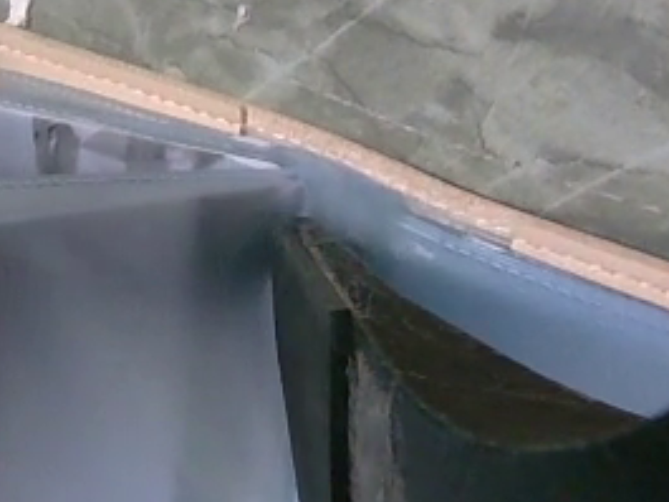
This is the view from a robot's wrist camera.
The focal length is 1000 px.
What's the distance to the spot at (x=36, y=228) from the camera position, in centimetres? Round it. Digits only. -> 13
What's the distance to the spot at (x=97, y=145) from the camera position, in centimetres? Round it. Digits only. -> 15
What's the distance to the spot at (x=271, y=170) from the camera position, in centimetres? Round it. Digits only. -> 15
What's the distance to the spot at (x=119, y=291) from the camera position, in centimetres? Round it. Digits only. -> 14
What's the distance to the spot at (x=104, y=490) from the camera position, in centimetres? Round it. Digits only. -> 15
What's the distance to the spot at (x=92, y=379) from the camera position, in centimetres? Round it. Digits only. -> 15
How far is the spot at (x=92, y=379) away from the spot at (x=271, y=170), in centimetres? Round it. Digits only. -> 4
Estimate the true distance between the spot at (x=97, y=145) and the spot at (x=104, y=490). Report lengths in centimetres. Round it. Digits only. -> 5
